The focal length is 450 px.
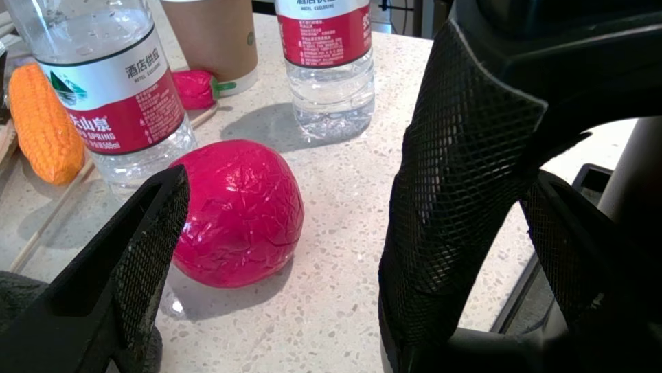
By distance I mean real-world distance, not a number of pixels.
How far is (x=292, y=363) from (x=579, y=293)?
0.513 ft

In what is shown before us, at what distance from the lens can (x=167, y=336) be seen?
23.3cm

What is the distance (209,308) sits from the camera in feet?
0.80

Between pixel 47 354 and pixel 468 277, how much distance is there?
0.08m

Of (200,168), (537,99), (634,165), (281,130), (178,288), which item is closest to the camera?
(537,99)

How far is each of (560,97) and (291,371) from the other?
18.9 cm

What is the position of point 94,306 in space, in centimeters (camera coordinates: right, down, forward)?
(-4.2, 2.1, 7.6)

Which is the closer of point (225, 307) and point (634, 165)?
point (634, 165)

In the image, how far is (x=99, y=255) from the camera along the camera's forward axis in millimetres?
88

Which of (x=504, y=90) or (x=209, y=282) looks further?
(x=209, y=282)

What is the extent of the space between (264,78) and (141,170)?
19.4 cm

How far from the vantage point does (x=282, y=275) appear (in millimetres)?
257

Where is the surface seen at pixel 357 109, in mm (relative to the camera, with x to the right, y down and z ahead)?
(20, -57, 338)

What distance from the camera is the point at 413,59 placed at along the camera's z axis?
0.43 metres

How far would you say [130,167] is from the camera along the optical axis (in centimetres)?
26.1

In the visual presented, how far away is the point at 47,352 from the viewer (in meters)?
0.07

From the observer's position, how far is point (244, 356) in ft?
0.73

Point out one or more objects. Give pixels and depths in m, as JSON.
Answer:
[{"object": "red foil ball", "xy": [239, 212], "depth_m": 0.211}, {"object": "paper cup", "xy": [211, 16], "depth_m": 0.355}]
